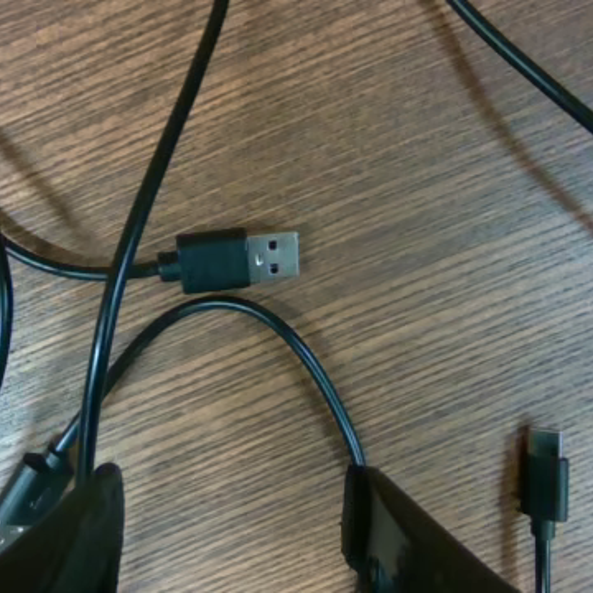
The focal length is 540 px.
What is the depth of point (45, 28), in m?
0.136
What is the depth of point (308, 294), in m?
0.140
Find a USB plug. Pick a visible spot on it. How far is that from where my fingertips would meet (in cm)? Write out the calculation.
Where the fingertips would meet: pixel (240, 491), depth ≈ 9.5 cm
USB plug: pixel (223, 261), depth ≈ 13.0 cm
Ahead = object depth - fingertip depth = 13.0 - 9.5 = 3.5 cm
Right of the fingertips ≈ -0.4 cm
Down from the fingertips ≈ -4.3 cm
Total distance = √(ahead² + right² + down²) = √(3.5² + (-0.4)² + (-4.3)²) = 5.6 cm
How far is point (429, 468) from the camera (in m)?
0.142
